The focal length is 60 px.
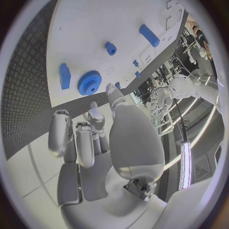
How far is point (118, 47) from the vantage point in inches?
4.10

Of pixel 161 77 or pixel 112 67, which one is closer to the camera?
pixel 112 67

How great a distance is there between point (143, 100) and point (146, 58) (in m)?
1.96

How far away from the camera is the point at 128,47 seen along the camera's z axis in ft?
0.39

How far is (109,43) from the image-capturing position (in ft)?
0.25

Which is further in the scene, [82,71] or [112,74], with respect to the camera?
[112,74]

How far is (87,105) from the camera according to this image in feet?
0.89

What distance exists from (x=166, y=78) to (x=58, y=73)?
3.115 feet

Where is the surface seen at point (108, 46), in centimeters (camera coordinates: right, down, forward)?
(-0.6, -7.8, 7.2)

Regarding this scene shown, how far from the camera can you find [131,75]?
0.28 meters

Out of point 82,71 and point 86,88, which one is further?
point 86,88

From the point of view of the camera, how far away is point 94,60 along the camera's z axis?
10.1 cm

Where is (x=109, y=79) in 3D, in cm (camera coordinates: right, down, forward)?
(-1.0, -9.1, 20.2)

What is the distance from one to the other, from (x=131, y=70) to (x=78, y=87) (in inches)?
8.13

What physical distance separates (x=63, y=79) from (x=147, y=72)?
533 mm

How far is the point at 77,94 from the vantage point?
0.16m

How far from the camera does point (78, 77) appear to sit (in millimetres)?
111
